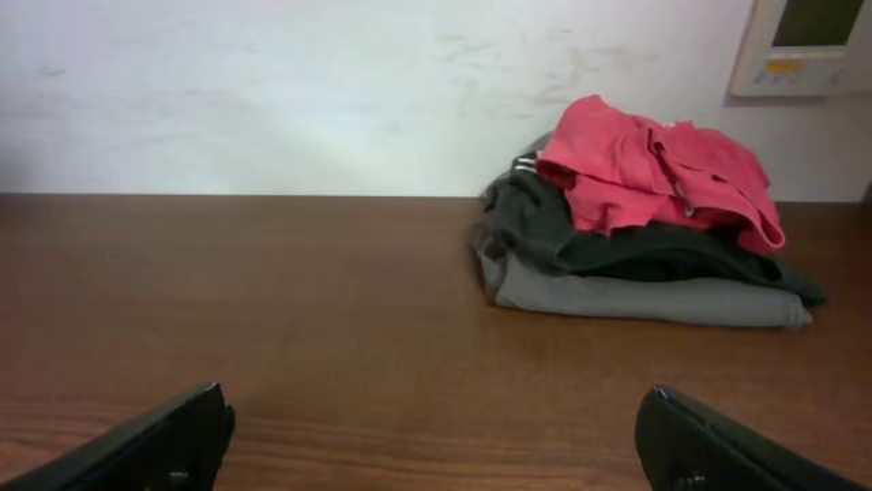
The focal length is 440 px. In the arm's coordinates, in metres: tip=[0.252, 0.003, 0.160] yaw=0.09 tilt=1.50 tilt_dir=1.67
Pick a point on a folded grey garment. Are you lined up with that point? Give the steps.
Folded grey garment: at (641, 295)
Where the gripper would land if lowered straight down: below the picture
Error right in the picture ≈ 0.174 m
Error up in the picture ≈ 0.245 m
Picture right, in the arm's axes = (cos(yaw), sin(yaw)) = (cos(0.09), sin(0.09)) = (0.996, 0.090)
Picture up, in the arm's axes = (-sin(yaw), cos(yaw)) = (-0.090, 0.996)
Move = error right × picture right + error up × picture up = 0.174 × (0.996, 0.090) + 0.245 × (-0.090, 0.996) = (0.151, 0.260) m
New position = tip + move = (0.252, 0.003) + (0.151, 0.260) = (0.403, 0.263) m
Distance to move = √(0.151² + 0.260²) = 0.301 m
Lined up (within 0.02 m)? 0.301 ≥ 0.02, so no
